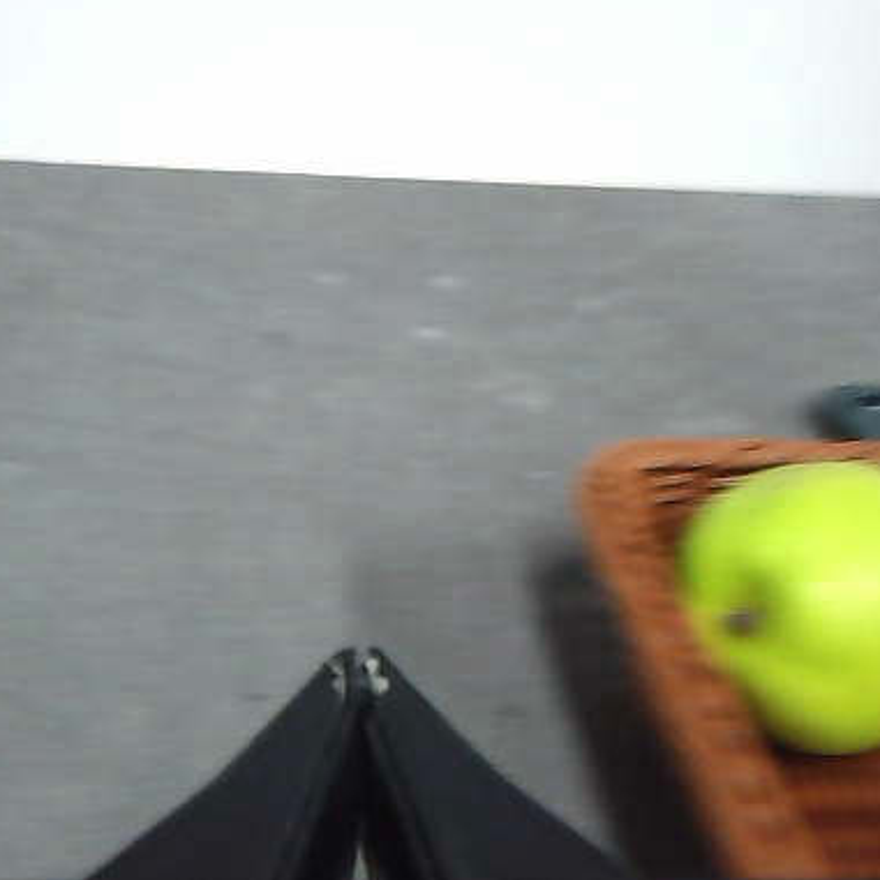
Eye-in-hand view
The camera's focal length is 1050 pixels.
Input: How far is the green apple seen at 832,576 from me, looking through this camera?
Output: 24.2 centimeters or so.
Input: How far do I need to slide sideways to line up with the green apple seen at 832,576?
Output: 10.9 centimeters to the right, approximately.
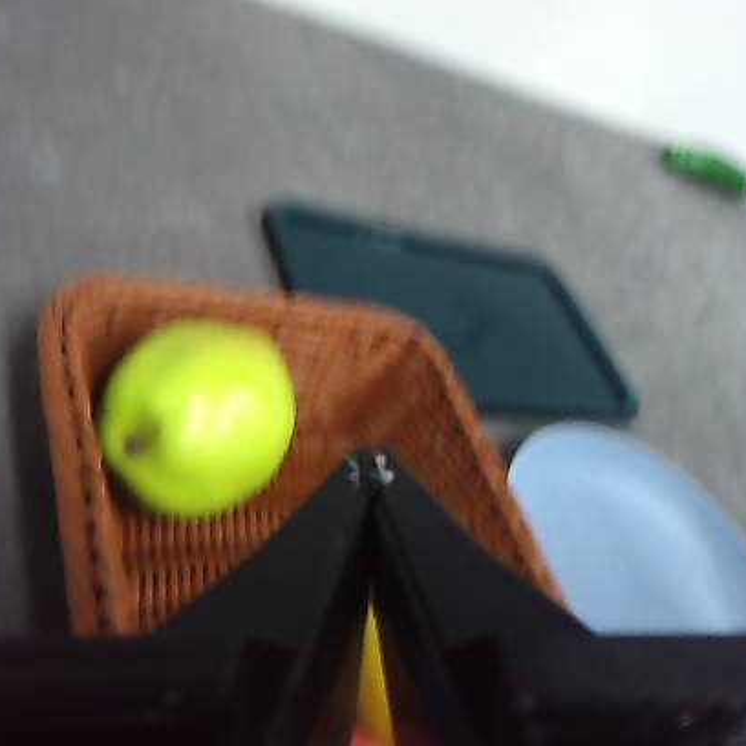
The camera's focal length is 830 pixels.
Input: How far is the brown wicker basket seen at 375,379 from me, looking through this camera?
Output: 42.0 centimeters or so.
Input: How far do I need to slide sideways to line up with the green apple seen at 200,399?
Output: 6.0 centimeters to the left, approximately.
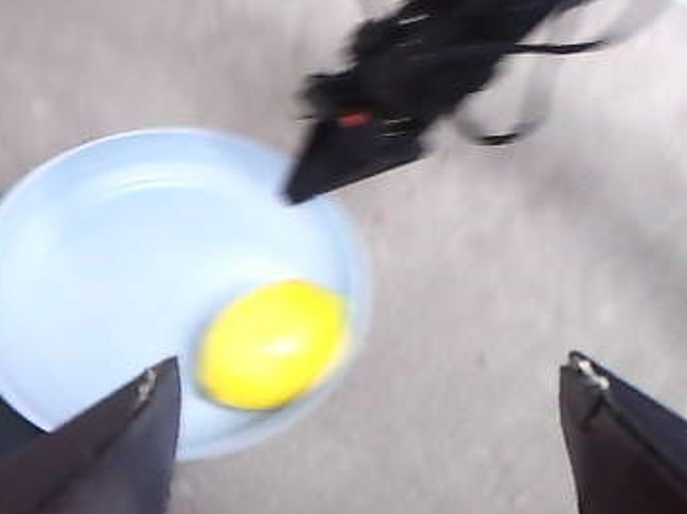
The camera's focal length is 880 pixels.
Input: How far is the yellow lemon seen at 270,346 from me, looking through this camera?
Output: 50.5 centimeters or so.
Input: How far do I need to slide sideways to line up with the yellow lemon seen at 270,346?
Output: 5.9 centimeters to the left, approximately.
